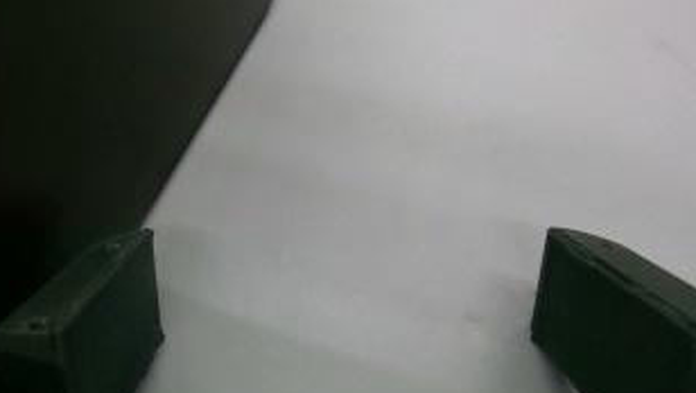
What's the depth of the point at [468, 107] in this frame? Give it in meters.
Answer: 0.176 m.
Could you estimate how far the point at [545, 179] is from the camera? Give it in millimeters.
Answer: 161 mm.
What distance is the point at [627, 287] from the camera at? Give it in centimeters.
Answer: 8.2 cm.
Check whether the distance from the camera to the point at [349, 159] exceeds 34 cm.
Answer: No.
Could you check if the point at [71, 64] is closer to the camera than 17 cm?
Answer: Yes.
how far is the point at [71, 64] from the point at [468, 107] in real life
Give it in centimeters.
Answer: 12.4 cm.
